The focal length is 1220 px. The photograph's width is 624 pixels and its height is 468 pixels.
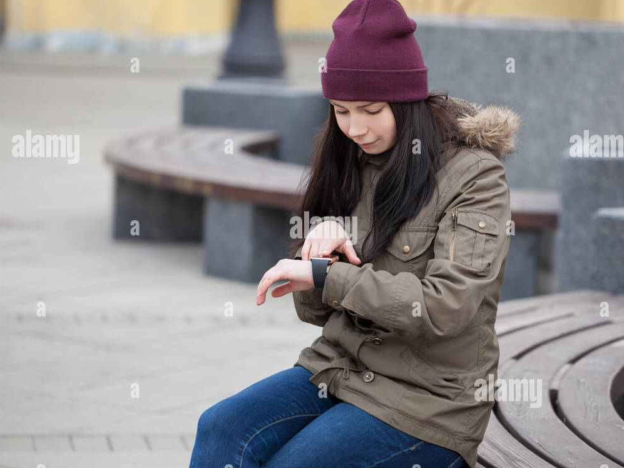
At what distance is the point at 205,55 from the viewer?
2642 centimetres

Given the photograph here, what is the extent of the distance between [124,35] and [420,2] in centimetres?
629

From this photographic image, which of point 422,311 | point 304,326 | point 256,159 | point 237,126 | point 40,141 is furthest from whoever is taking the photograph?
point 40,141

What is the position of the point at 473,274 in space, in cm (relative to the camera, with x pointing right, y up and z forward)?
(35, -9, 261)

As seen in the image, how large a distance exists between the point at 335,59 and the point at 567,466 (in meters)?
1.13

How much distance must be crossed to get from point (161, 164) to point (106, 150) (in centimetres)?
89

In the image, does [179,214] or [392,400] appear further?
[179,214]

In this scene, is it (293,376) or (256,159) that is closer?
(293,376)

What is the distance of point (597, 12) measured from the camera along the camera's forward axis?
27.4 meters

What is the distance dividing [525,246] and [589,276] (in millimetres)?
766

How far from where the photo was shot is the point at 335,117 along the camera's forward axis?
296cm

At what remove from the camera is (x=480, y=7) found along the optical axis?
27.7m

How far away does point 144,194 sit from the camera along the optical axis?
26.7ft

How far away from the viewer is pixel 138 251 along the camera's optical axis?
25.8ft

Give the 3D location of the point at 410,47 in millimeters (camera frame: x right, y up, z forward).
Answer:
(225, 428, 2794)

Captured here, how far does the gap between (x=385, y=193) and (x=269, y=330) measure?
325cm

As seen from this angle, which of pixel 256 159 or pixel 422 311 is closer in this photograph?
pixel 422 311

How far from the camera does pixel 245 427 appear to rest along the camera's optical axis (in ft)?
9.11

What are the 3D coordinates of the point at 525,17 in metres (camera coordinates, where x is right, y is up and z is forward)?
(4.91, 4.98, 28.03)

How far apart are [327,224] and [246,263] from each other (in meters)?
4.18

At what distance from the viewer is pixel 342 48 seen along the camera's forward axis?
2774mm

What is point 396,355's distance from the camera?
2745mm

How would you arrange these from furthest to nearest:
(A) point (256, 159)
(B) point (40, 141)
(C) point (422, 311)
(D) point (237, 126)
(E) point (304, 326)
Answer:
(B) point (40, 141) > (D) point (237, 126) > (A) point (256, 159) > (E) point (304, 326) > (C) point (422, 311)
